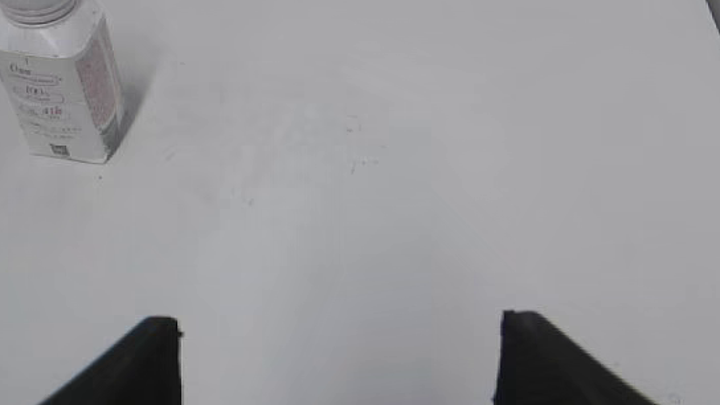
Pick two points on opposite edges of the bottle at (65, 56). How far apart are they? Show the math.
Physical span ≈ 6.7 cm
Opposite edges: (1, 82), (110, 39)
Span in the image = sqrt((110 - 1)^2 + (82 - 39)^2) = 117 px
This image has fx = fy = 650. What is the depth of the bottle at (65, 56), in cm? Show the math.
Depth = focal length * physical span / span in the image = 650 * 6.7 / 117 = 37.2 cm
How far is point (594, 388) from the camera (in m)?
0.090
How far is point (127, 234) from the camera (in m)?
0.415
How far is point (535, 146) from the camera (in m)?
0.489
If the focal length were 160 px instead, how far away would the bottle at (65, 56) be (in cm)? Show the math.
Depth = focal length * physical span / span in the image = 160 * 6.7 / 117 = 9.2 cm
